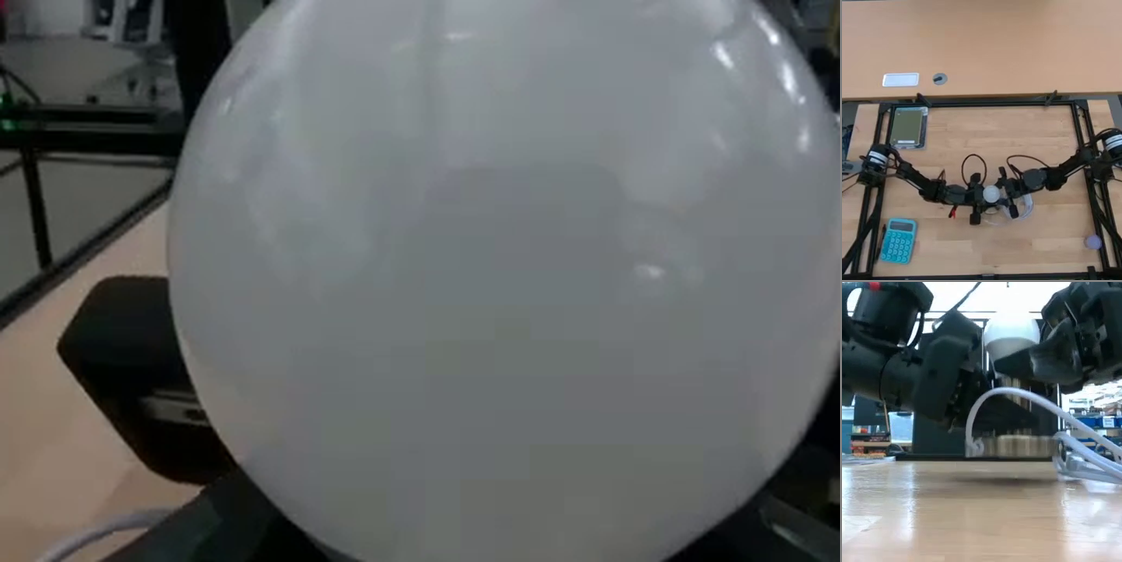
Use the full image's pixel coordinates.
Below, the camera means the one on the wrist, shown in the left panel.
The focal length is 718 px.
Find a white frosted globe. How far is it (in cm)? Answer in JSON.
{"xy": [510, 249], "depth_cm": 5.0}
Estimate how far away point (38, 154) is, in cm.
58.5
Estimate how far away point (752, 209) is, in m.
0.051
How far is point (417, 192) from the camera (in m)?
0.050
